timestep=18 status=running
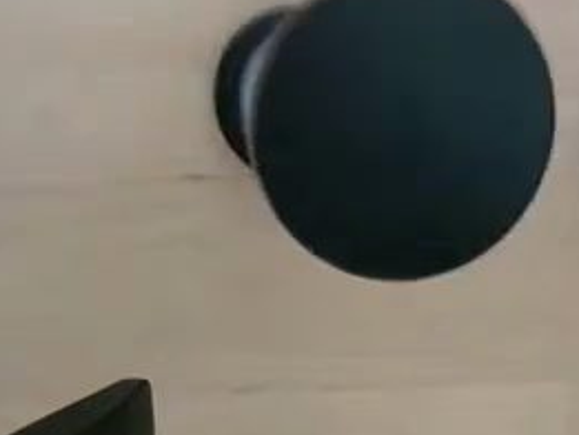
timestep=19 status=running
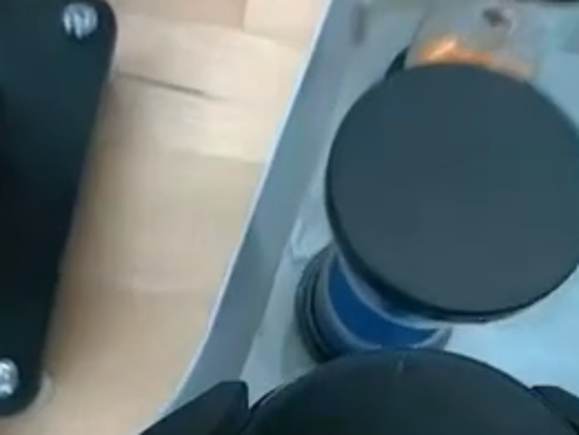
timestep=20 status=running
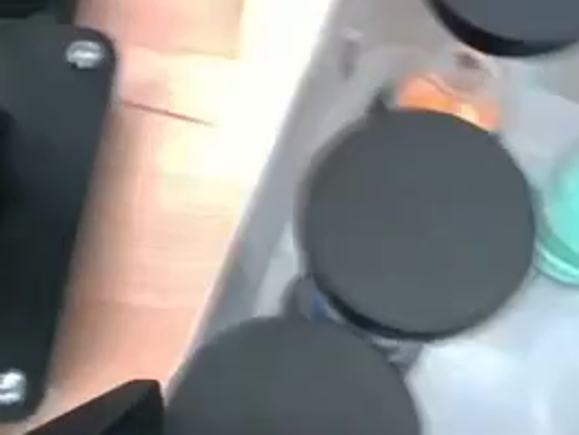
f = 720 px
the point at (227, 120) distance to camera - 26 cm
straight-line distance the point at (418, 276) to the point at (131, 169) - 14 cm
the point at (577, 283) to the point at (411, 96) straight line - 8 cm
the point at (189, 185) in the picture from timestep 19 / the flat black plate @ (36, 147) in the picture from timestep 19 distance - 5 cm
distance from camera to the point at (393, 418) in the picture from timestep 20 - 12 cm
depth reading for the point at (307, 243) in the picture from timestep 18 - 10 cm
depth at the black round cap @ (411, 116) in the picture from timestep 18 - 10 cm
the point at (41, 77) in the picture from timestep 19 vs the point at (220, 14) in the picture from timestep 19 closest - the point at (41, 77) in the picture from timestep 19
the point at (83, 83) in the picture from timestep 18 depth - 19 cm
